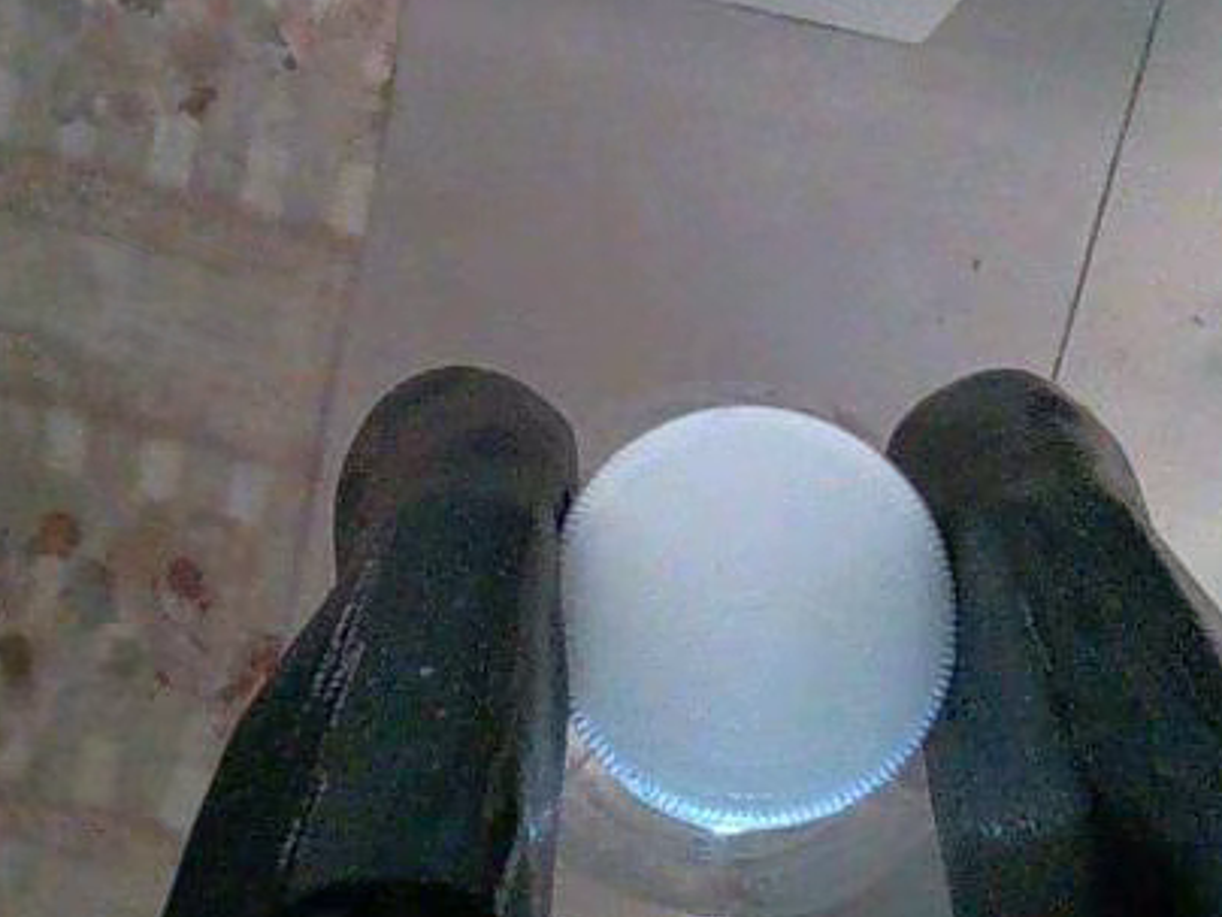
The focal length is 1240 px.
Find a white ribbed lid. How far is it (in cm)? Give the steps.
Location: (754, 564)
Edges: (742, 406), (777, 825)
Size in the image = √((777 - 742)² + (825 - 406)²) = 420 px
Actual size ≈ 2.9 cm
Distance from the camera = focal length · actual size / size in the image = 1240 · 2.9 / 420 = 8.6 cm
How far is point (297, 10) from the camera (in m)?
0.644
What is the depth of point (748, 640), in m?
0.083
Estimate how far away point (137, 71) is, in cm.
65.2
